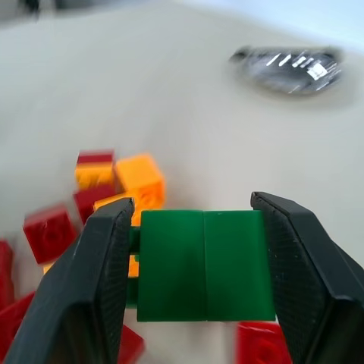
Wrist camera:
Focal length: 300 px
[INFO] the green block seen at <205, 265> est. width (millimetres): 37
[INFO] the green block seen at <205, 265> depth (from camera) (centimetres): 8.5
